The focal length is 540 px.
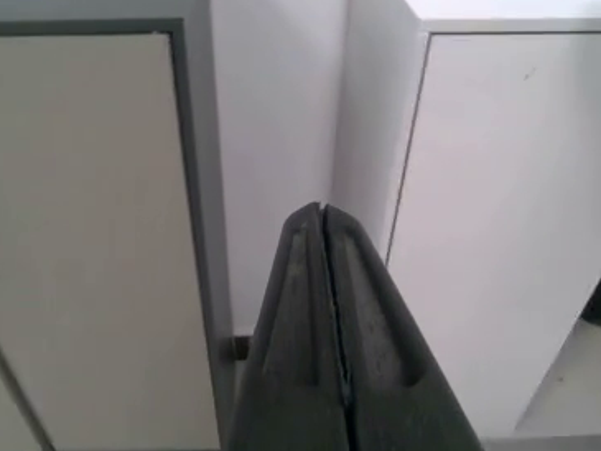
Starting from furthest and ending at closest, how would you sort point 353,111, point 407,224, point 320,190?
point 320,190, point 353,111, point 407,224

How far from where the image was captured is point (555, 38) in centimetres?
44.4

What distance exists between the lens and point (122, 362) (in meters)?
0.68

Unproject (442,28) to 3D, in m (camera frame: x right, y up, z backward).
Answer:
(0.108, 0.152, -0.431)

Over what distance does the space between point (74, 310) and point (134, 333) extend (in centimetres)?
7.5

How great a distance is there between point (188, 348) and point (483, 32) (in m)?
0.48

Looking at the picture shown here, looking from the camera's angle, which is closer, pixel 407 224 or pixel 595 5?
pixel 595 5

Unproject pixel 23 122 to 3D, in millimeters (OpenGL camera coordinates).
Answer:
(-237, 87, -452)

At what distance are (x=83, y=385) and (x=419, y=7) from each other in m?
0.62

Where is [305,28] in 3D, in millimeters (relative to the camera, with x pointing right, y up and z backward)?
(3, 266, -746)

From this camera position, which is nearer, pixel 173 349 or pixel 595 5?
pixel 595 5

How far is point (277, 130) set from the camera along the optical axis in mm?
849

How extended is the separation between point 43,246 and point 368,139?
0.37m

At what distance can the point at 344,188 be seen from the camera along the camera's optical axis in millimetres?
773

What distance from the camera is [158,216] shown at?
0.53 meters

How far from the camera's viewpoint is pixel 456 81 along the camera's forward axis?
461mm

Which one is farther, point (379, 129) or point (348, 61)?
point (348, 61)

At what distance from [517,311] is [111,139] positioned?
1.716ft

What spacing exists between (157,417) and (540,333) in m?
0.55

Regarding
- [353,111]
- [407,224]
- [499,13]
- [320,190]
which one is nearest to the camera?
[499,13]

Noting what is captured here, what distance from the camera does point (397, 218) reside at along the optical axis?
1.808 ft

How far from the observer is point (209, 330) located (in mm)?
644

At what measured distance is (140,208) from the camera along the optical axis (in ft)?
1.70
